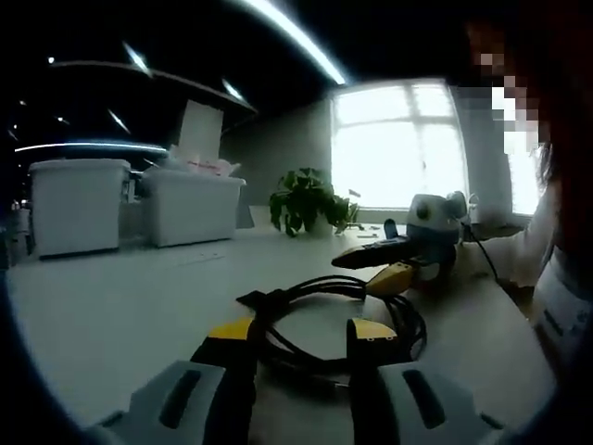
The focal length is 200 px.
<question>Please tell me the depth of the spot at [254, 144] as seen from the camera. I need it in meters.</question>
<answer>3.29 meters</answer>
<question>i need the depth for the spot at [262, 257]
I need it in meters.</question>
<answer>0.47 meters</answer>
<question>If you measured straight from the spot at [189, 341] to the spot at [183, 275] with a ruler, what would you get? I need it in meters.</question>
<answer>0.20 meters</answer>
<question>At what distance from the camera does the spot at [359, 69] appear? I need it in meters.</question>
<answer>2.10 meters</answer>
